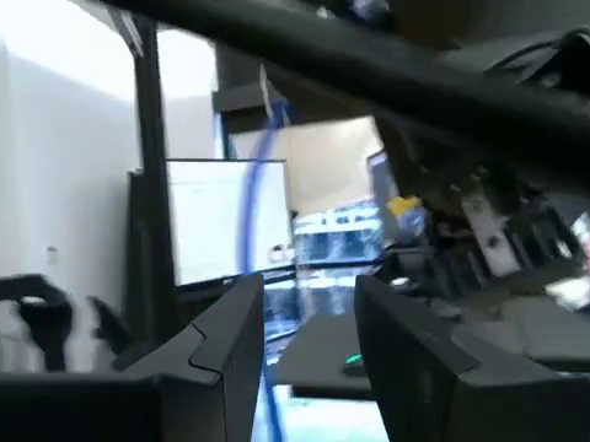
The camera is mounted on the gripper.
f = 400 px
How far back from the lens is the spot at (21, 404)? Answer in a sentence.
The z-distance from the camera to the spot at (21, 404) is 33 mm.
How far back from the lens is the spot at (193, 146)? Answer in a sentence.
The z-distance from the camera to the spot at (193, 146) is 3412 mm.
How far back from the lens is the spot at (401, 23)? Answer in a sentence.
The z-distance from the camera to the spot at (401, 23) is 263 mm.
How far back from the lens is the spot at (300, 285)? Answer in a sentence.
The z-distance from the camera to the spot at (300, 285) is 3429 mm.
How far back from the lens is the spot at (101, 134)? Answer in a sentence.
The z-distance from the camera to the spot at (101, 134) is 3132 mm.
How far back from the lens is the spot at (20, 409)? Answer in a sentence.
The z-distance from the camera to the spot at (20, 409) is 33 mm.
